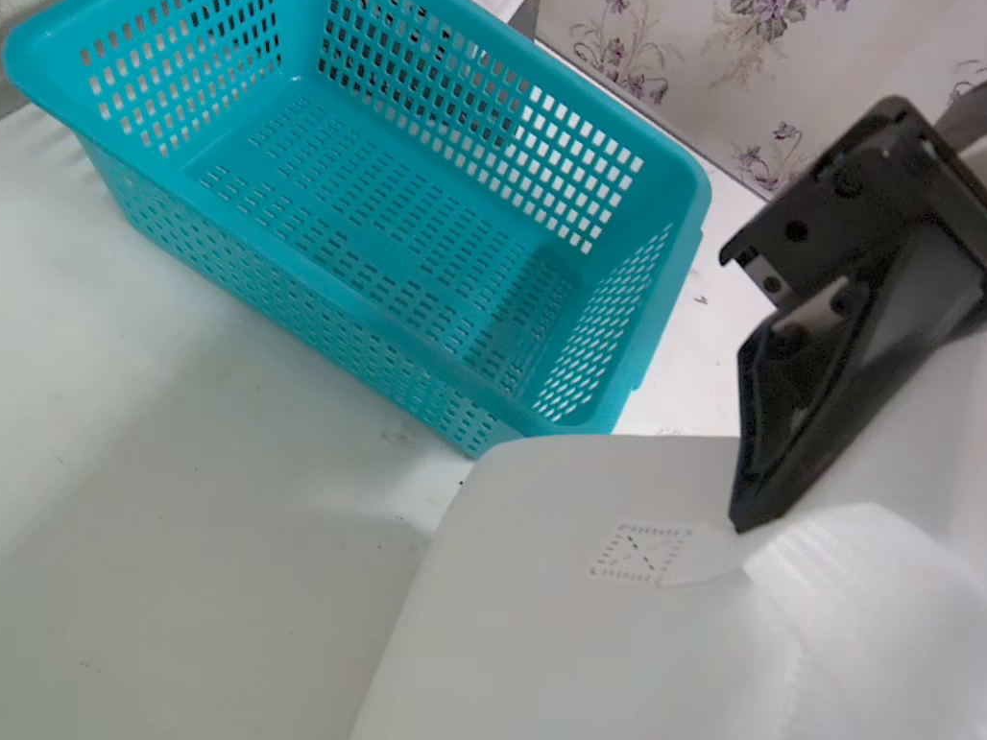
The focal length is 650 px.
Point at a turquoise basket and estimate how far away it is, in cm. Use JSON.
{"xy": [333, 135], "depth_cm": 49.9}
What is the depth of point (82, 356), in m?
0.370
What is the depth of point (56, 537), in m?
0.329
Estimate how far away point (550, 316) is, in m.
0.491
